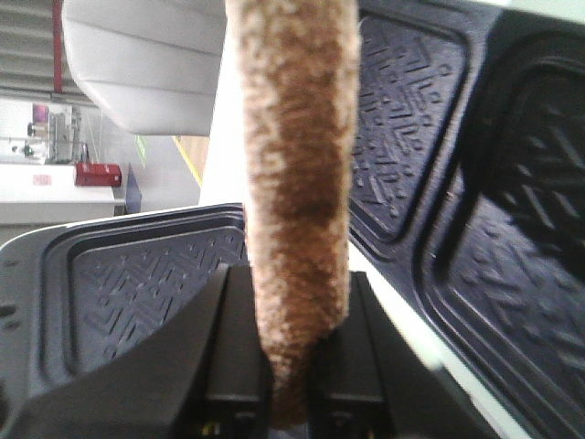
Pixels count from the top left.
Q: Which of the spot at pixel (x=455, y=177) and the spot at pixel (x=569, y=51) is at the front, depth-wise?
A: The spot at pixel (x=569, y=51).
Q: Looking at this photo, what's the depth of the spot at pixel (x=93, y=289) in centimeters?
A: 23.5 centimetres.
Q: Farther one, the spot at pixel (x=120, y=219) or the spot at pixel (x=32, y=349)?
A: The spot at pixel (x=120, y=219).
